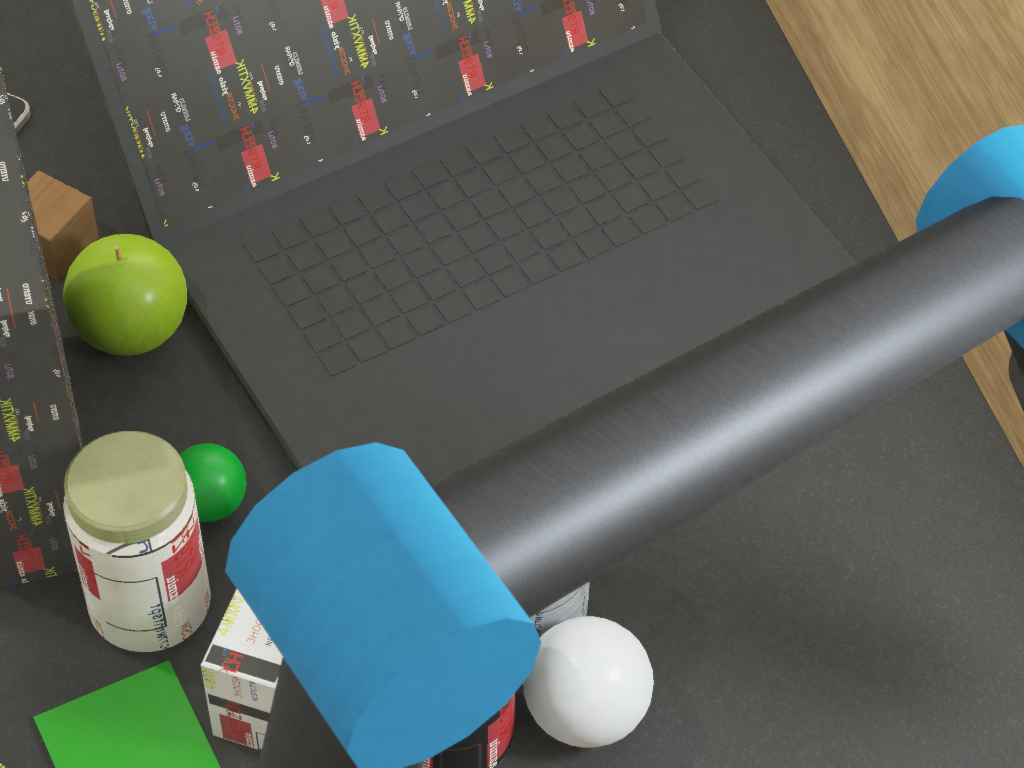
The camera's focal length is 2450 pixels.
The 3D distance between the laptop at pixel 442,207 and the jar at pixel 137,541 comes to 0.34 metres.
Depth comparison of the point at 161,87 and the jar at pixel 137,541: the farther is the point at 161,87.
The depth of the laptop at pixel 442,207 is 1.46 metres.
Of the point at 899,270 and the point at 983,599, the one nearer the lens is the point at 899,270.
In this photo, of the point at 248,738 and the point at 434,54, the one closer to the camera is the point at 248,738.
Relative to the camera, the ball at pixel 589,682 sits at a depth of 1.22 metres.
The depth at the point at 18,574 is 1.31 metres.
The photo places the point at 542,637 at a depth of 1.25 metres.
